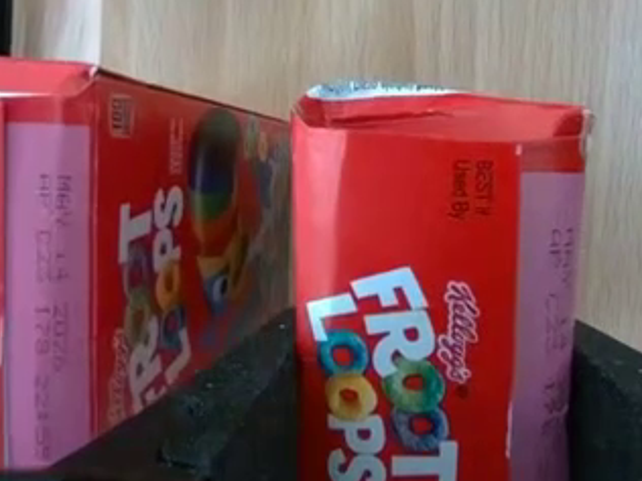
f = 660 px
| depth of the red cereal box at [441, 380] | 0.085 m |
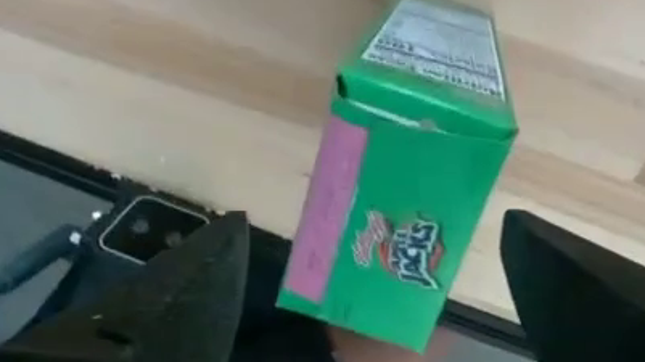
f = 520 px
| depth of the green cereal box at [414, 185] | 0.126 m |
